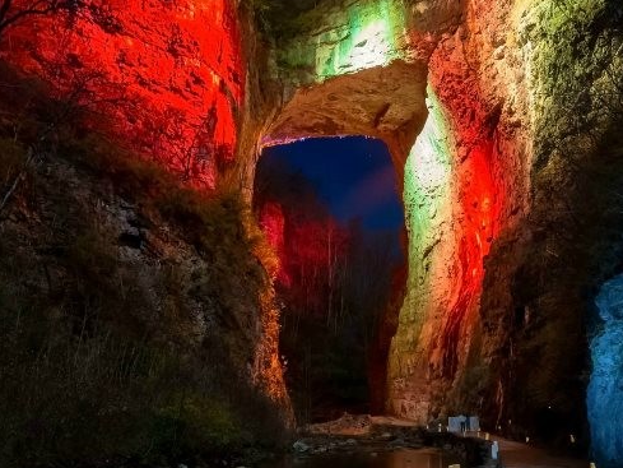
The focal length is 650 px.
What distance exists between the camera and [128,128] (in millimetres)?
17812

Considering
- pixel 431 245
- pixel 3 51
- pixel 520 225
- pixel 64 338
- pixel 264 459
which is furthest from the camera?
pixel 431 245

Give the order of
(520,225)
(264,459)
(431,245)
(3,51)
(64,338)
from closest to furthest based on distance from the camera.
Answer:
(64,338) < (264,459) < (3,51) < (520,225) < (431,245)

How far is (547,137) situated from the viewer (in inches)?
719

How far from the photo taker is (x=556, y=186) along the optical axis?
56.7 feet

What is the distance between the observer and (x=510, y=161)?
68.8 feet

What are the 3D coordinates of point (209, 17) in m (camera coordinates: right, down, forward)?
(-3.39, -7.25, 21.50)

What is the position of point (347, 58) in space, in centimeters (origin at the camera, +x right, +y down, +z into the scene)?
(150, -734, 2651)

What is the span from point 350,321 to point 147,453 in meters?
33.6

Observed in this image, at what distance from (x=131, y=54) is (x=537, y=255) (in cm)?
1273

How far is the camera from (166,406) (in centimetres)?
1085

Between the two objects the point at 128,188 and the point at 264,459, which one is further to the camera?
the point at 128,188

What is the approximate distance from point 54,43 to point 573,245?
13.8 meters

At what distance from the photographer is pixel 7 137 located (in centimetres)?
1388

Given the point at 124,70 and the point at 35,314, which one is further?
the point at 124,70

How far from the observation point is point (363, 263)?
47358 millimetres

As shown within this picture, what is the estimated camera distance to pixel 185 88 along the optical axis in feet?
65.1

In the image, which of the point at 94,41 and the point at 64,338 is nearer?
the point at 64,338

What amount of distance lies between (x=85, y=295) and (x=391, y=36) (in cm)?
1723

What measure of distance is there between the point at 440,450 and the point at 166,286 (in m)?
8.08

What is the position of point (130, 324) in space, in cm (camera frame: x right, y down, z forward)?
(-353, 176, 1323)

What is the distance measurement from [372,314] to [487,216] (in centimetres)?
2090

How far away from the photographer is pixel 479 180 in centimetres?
2381
